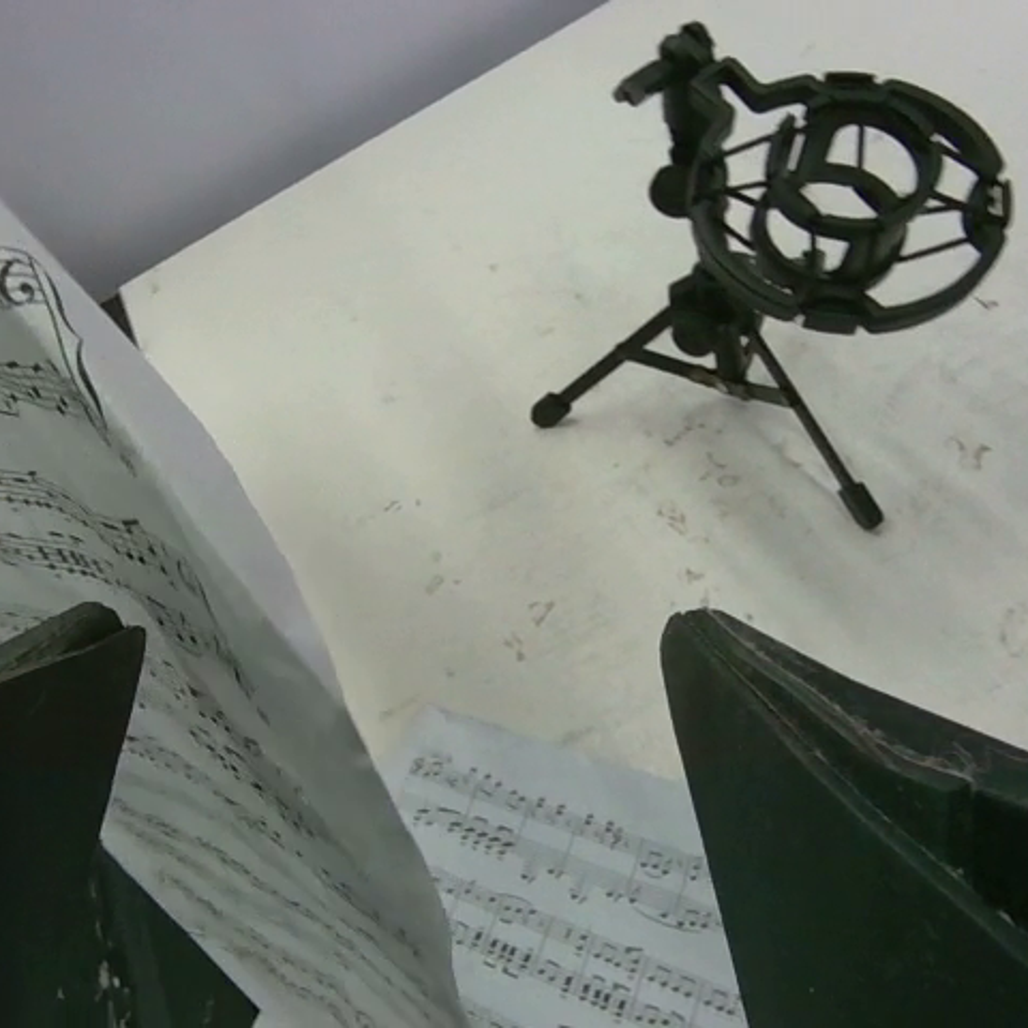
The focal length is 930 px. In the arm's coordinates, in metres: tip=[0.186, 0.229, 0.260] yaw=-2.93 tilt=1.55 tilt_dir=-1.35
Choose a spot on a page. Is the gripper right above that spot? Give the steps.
Page: pixel (71, 476)
Where the gripper would land: (646, 976)
Error right in the image ≈ -0.040 m
Error up in the image ≈ 0.015 m
Image right, in the arm's axes = (cos(yaw), sin(yaw)) = (cos(-2.93), sin(-2.93)) = (-0.978, -0.210)
Image up, in the arm's axes = (-sin(yaw), cos(yaw)) = (0.210, -0.978)
Move = error right × image right + error up × image up = -0.040 × (-0.978, -0.210) + 0.015 × (0.210, -0.978) = (0.042, -0.006) m
Target = tip + move = (0.186, 0.229) + (0.042, -0.006) = (0.228, 0.223) m
Distance to move = √(0.042² + (-0.006)²) = 0.042 m
Lined up (within 0.02 m)? 0.042 ≥ 0.02, so no
